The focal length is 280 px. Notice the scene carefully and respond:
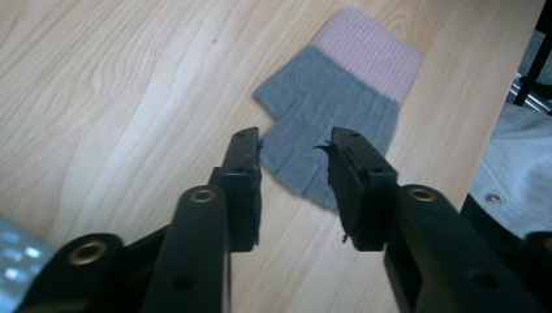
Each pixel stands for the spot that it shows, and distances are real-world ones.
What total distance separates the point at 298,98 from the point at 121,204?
0.141 metres

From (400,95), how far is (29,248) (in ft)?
0.873

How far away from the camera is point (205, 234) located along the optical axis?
0.062 meters

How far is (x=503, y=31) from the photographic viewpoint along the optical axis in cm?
27.1

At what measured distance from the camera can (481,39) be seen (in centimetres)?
26.5

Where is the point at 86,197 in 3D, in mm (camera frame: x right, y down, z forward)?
(-122, 26, 180)

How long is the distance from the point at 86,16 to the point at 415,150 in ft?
0.897

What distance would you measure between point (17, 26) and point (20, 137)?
83 mm

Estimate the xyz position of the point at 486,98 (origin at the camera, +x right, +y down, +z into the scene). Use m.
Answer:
(0.187, -0.052, 0.250)

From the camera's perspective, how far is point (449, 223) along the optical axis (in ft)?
0.207

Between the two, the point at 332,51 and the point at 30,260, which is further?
the point at 332,51

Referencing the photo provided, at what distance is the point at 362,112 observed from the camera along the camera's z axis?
0.214m

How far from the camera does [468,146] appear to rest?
0.235 metres

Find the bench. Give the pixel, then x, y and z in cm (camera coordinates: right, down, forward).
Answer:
(117,84), at (-11.3, -5.2, 20.1)

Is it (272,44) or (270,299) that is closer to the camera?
(270,299)

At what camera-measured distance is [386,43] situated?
22.4 cm

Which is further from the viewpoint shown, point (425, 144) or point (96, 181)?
point (425, 144)

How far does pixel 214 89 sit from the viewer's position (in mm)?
211
